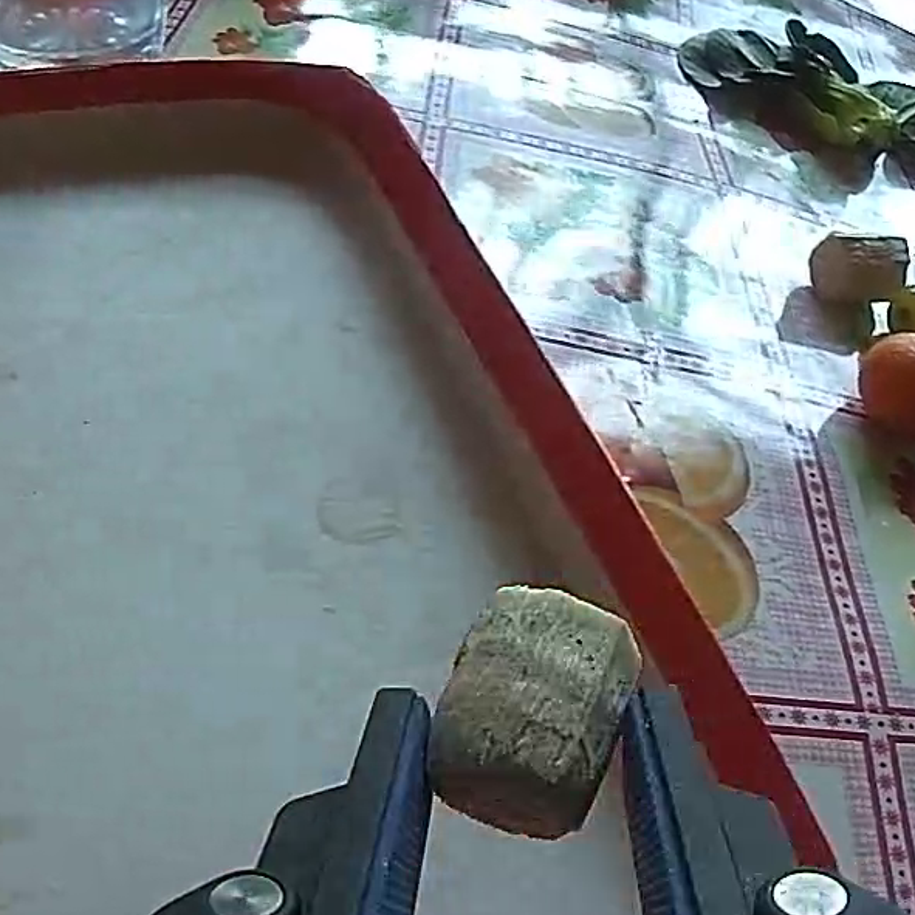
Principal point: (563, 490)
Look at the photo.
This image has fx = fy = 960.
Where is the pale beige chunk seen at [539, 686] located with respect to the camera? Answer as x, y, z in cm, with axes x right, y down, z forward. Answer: 0.2, 2.6, 11.5
